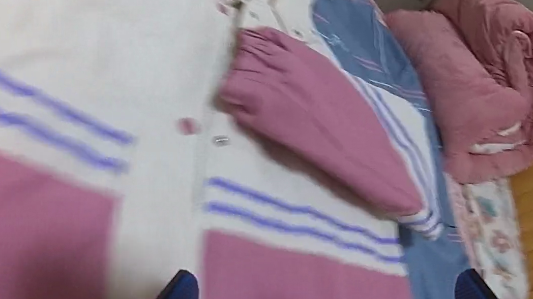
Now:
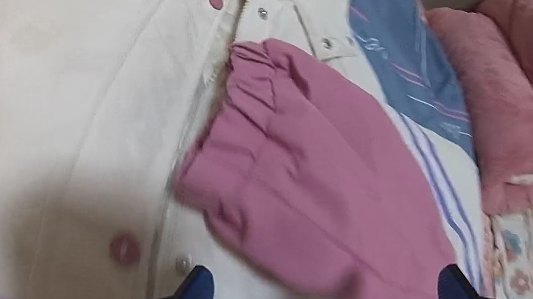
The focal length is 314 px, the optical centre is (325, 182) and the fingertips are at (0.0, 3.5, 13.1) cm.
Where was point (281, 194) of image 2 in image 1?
[280, 105]
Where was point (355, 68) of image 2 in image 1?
[319, 51]
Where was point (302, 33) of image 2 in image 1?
[280, 27]
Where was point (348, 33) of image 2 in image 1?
[313, 28]
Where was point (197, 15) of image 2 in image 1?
[214, 15]
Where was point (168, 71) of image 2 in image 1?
[203, 45]
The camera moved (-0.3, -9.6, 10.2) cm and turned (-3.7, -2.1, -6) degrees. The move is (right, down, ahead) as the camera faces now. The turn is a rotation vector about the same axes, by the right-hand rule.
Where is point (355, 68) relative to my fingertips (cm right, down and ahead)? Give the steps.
Same point in image 1: (319, 51)
Lens distortion: too large to triangulate
Estimated depth ≈ 29.7 cm
Right of the camera ≈ 3.0 cm
Down from the camera ≈ -11.4 cm
From the fingertips = (right, down, depth) - fingertips = (3.0, -11.4, 29.7) - (0.0, 3.5, 13.1) = (3.0, -14.9, 16.6) cm
Is that point where the fingertips would close? no
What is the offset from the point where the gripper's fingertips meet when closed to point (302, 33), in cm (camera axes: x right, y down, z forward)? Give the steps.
Same point in image 1: (280, 27)
Lens distortion: too large to triangulate
Estimated depth ≈ 23.9 cm
Right of the camera ≈ -1.9 cm
Down from the camera ≈ -12.4 cm
From the fingertips = (right, down, depth) - fingertips = (-1.9, -12.4, 23.9) - (0.0, 3.5, 13.1) = (-1.9, -15.9, 10.8) cm
Is that point where the fingertips would close? no
